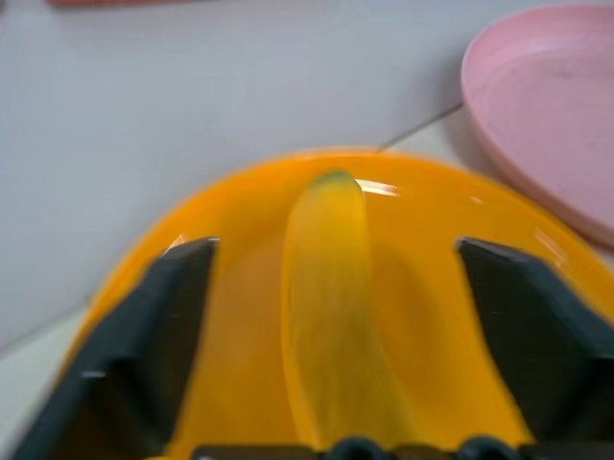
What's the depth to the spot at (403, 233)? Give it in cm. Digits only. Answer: 17.0
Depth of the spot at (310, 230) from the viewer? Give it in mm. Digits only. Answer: 135
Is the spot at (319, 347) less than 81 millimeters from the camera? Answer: no
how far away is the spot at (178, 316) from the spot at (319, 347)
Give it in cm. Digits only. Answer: 5.0
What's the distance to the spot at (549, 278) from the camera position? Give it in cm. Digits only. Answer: 7.5
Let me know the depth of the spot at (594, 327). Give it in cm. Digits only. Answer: 6.5
